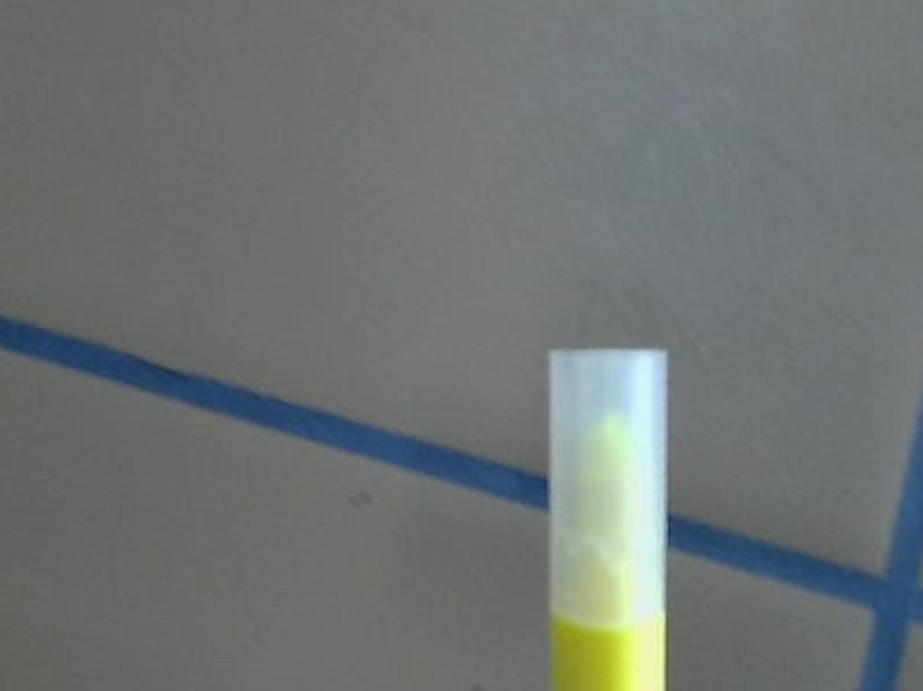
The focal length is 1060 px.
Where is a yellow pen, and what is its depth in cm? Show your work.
Pixel: (607, 393)
Edge pixels: (553, 670), (663, 670)
Size in the image = 663 - 553 = 110 px
Physical size ≈ 1.3 cm
Depth = focal length × physical size / size in the image = 1060 × 1.3 / 110 = 12.5 cm
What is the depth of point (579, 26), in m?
0.355
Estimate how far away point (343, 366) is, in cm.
33.0
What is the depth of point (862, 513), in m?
0.317
